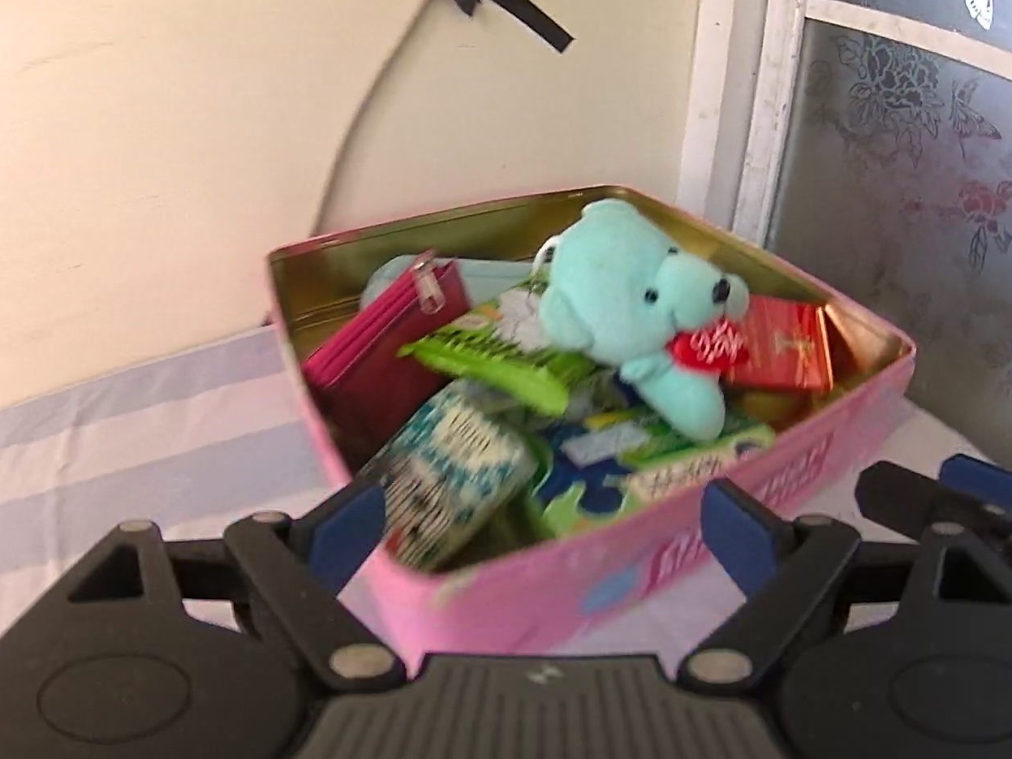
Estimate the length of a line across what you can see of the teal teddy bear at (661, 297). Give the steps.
Physical size ≈ 6.1 cm
Edges: (614, 366), (692, 254)
Size in the image = √((692 - 614)² + (366 - 254)²) = 136 px
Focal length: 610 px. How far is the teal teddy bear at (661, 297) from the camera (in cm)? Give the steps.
Distance from the camera = focal length × physical size / size in the image = 610 × 6.1 / 136 = 27.4 cm
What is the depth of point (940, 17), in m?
0.34
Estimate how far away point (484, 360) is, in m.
0.27
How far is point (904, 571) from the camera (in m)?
0.08
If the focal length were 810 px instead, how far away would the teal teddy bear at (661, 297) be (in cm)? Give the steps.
Distance from the camera = focal length × physical size / size in the image = 810 × 6.1 / 136 = 36.3 cm
